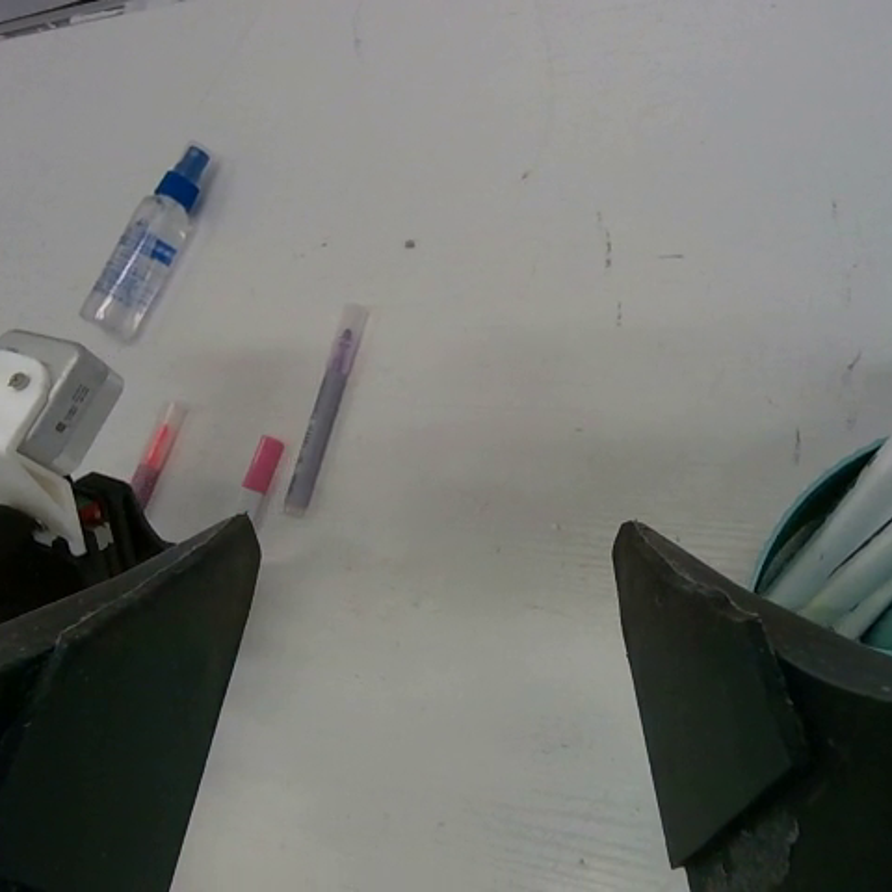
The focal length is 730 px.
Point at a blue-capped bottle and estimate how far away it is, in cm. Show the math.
Pixel: (144, 259)
Endpoints: (106, 329), (204, 149)
Size in pixels = √((204 - 106)² + (329 - 149)²) = 205 px
Actual size ≈ 12.8 cm
Distance = focal length · actual size / size in pixels = 730 · 12.8 / 205 = 45.6 cm
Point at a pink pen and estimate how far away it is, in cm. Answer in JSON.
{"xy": [261, 472], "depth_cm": 39.4}
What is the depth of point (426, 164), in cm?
42.0
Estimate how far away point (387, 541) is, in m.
0.364
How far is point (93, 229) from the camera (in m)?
0.495
